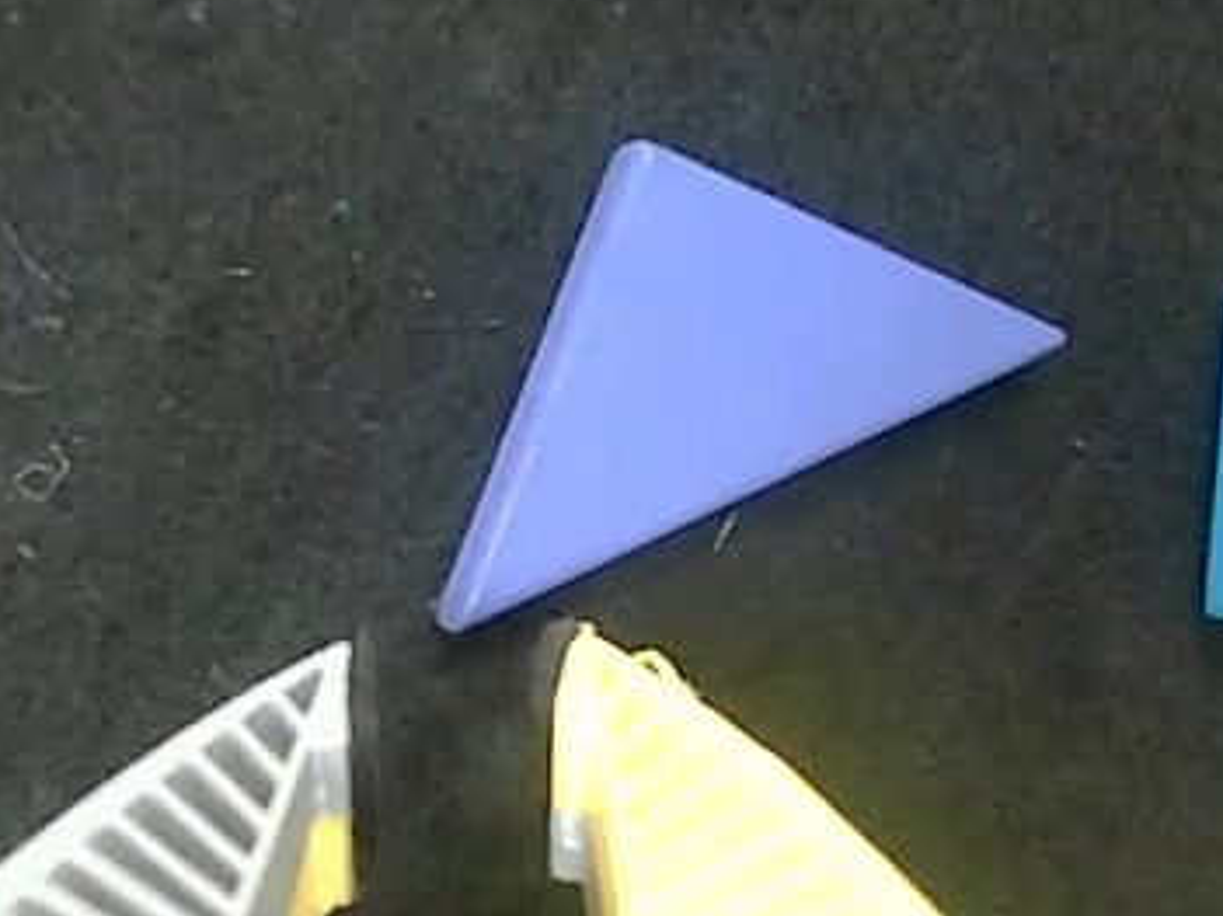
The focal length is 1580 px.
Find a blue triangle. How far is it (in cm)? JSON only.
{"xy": [726, 343], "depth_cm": 14.7}
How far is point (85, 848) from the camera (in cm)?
10.2
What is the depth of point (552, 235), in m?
0.152
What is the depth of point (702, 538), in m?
0.155
